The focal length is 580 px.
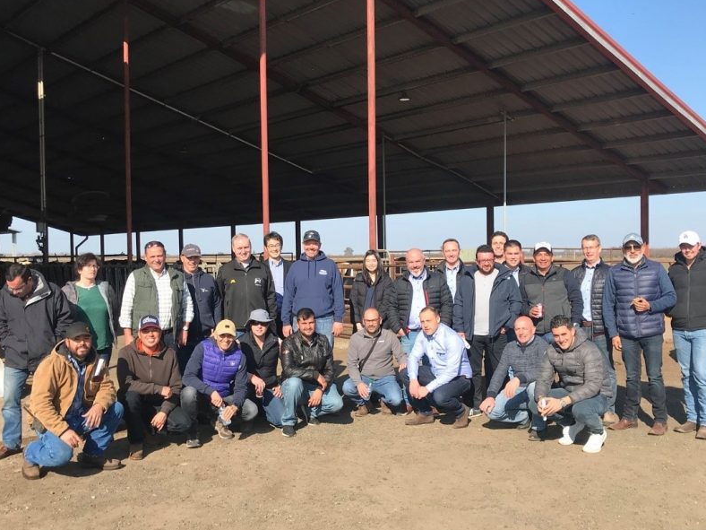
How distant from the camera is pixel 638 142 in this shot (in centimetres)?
1366

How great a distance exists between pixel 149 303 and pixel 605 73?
9952mm

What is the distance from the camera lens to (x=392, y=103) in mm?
14482

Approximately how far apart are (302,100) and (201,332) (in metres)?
10.8

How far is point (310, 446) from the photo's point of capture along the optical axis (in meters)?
4.59

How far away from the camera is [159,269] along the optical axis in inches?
198

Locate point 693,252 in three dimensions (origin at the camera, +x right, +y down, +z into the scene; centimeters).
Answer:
(273, -10, 457)

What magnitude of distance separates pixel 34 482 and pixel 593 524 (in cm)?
355

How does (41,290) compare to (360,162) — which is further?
(360,162)

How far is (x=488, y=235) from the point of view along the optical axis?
21364 mm

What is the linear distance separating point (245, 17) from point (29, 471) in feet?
34.3

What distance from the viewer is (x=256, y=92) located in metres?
15.3

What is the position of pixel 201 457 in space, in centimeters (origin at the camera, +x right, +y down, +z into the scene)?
(-114, 145, 431)

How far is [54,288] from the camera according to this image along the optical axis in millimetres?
4378

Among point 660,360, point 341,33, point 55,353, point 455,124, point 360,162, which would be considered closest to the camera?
point 55,353

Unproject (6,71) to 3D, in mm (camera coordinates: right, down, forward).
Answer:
(-9344, -5207, 16141)

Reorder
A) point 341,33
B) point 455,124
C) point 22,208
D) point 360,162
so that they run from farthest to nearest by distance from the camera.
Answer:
point 22,208
point 360,162
point 455,124
point 341,33

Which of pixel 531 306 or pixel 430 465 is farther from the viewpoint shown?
pixel 531 306

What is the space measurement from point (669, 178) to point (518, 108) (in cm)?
497

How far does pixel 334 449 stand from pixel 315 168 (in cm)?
1641

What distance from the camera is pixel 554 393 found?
4.56 m

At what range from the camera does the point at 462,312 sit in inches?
214

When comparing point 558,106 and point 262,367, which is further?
point 558,106
